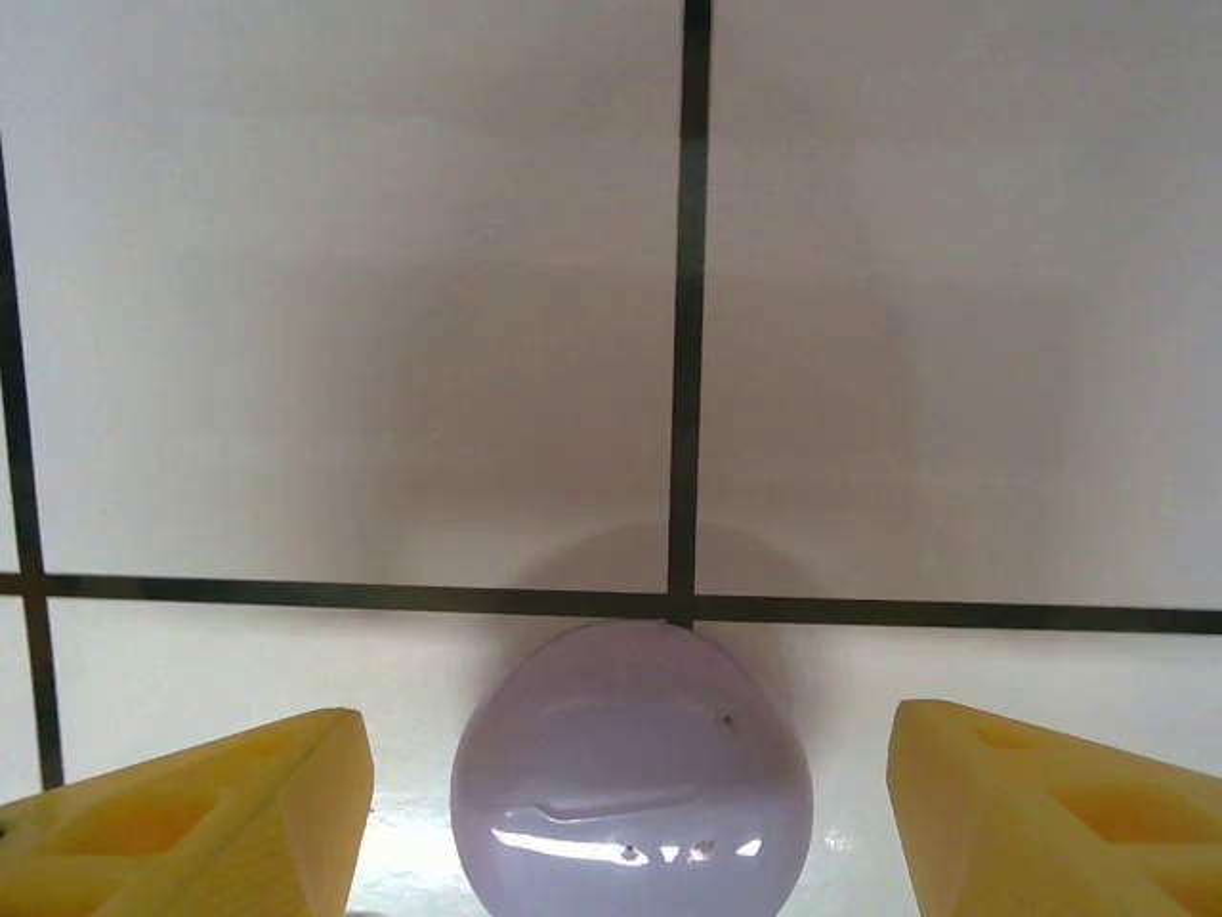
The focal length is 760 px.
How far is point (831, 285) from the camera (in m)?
0.10
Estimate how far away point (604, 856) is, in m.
0.10
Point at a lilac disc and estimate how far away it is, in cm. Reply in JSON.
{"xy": [634, 778], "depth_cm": 9.5}
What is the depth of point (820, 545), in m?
0.11
